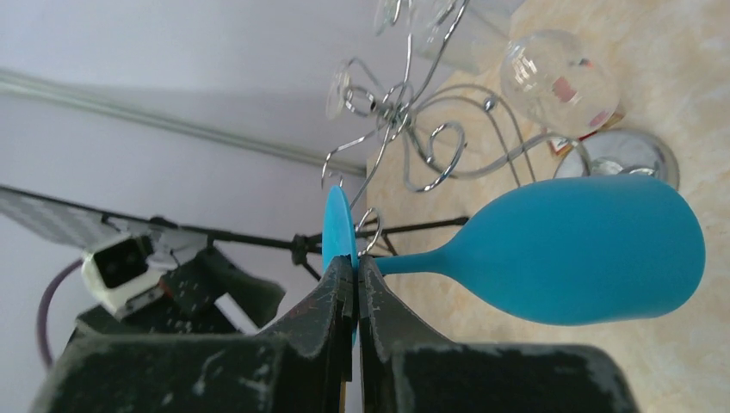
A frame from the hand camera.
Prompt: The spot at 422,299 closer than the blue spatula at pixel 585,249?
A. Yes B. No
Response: B

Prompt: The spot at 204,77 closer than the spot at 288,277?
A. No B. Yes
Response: B

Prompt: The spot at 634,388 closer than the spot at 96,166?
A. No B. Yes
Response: B

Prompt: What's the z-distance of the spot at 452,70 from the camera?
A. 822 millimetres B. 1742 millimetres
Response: A

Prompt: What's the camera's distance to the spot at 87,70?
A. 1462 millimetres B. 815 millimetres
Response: B

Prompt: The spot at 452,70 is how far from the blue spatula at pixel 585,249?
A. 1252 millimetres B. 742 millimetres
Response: B

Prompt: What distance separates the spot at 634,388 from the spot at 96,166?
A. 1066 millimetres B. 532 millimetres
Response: A

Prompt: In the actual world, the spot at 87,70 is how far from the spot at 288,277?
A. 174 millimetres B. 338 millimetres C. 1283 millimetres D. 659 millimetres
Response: D

